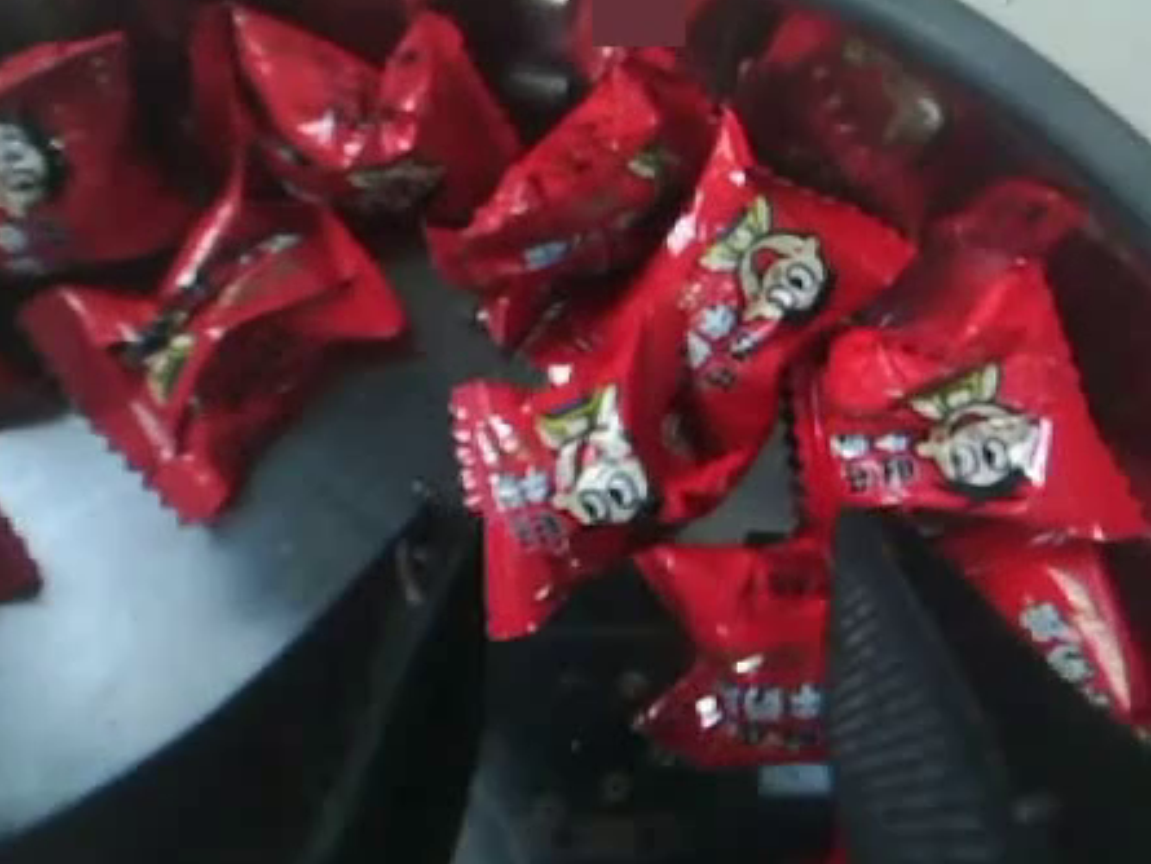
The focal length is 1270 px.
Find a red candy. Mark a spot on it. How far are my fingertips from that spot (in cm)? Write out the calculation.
Where the fingertips would meet: pixel (666, 593), depth ~ 12.0 cm
Red candy: pixel (40, 156), depth ~ 13.6 cm
Ahead = object depth - fingertip depth = 13.6 - 12.0 = 1.6 cm
Right of the fingertips ~ -6.6 cm
Down from the fingertips ~ -4.2 cm
Straight-line distance = sqrt(ahead**2 + right**2 + down**2) = sqrt(1.6**2 + (-6.6)**2 + (-4.2)**2) = 8.0 cm
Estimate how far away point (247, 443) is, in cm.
14.9
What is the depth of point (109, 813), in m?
0.07
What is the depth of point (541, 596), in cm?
14.0
